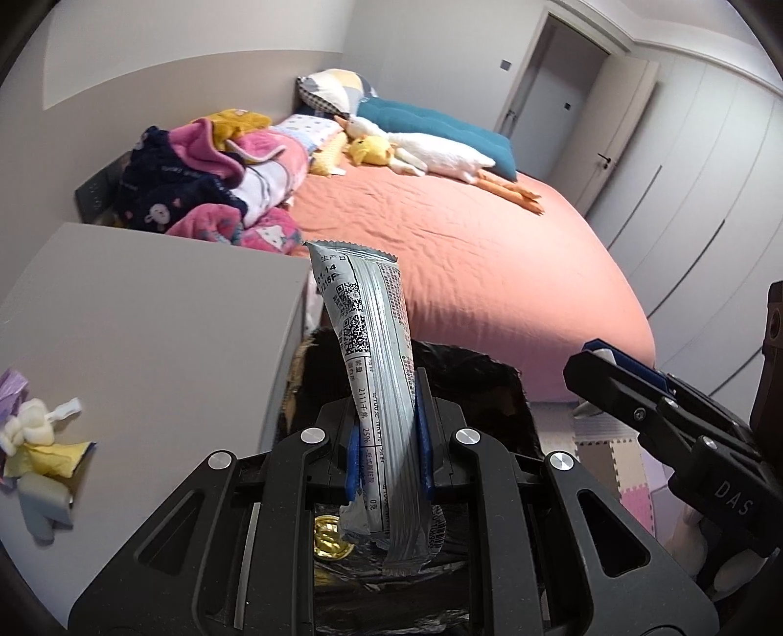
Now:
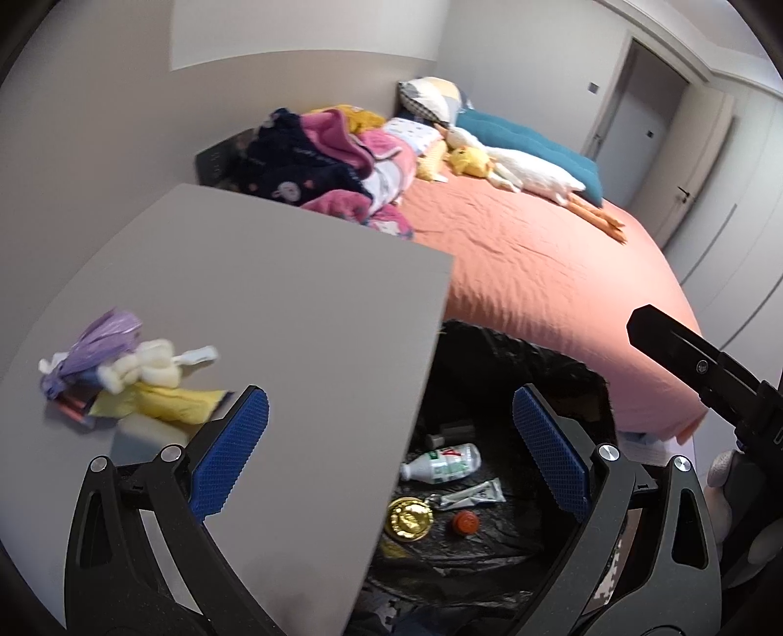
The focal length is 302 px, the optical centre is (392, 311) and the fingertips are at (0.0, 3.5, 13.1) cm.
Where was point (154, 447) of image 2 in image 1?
[44, 502]
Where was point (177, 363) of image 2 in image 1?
[50, 419]
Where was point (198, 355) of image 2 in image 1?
[67, 409]
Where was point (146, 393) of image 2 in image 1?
[32, 451]
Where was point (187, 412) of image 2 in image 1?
[60, 467]
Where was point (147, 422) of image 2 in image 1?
[36, 480]
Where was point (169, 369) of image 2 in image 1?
[43, 427]
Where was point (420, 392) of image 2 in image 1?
[265, 417]
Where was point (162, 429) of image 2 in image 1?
[49, 484]
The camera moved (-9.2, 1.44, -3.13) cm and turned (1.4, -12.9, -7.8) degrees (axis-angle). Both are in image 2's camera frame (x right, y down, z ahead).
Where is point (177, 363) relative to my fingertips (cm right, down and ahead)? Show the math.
In image 1: (50, 419)
Lens distortion: too large to triangulate
Depth by eye ≈ 20.6 cm
Right of the camera ≈ -18.3 cm
Down from the camera ≈ 4.4 cm
Offset = (right, down, depth) - fingertips = (-18.3, 4.4, 20.6) - (0.0, 3.5, 13.1) = (-18.3, 0.9, 7.5) cm
Is that point where the fingertips would close? no
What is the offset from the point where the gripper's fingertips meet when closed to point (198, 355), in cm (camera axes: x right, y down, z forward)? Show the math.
In image 1: (67, 409)
Lens distortion: too large to triangulate
Depth by eye ≈ 22.3 cm
Right of the camera ≈ -17.0 cm
Down from the camera ≈ 3.9 cm
Offset = (right, down, depth) - fingertips = (-17.0, 3.9, 22.3) - (0.0, 3.5, 13.1) = (-17.0, 0.4, 9.2) cm
Is that point where the fingertips would close? no
